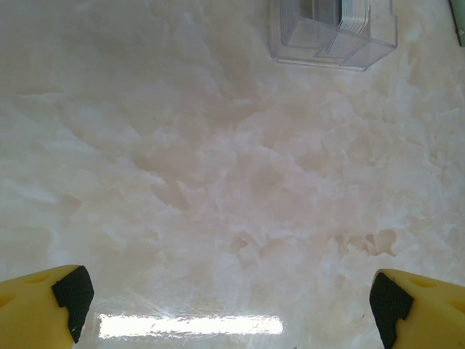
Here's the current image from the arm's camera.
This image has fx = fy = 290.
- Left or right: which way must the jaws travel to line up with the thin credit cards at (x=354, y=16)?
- Right
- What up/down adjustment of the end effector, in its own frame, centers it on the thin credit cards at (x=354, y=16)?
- 84 millimeters up
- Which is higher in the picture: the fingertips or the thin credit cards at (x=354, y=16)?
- The thin credit cards at (x=354, y=16)
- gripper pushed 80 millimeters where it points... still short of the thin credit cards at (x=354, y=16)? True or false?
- True
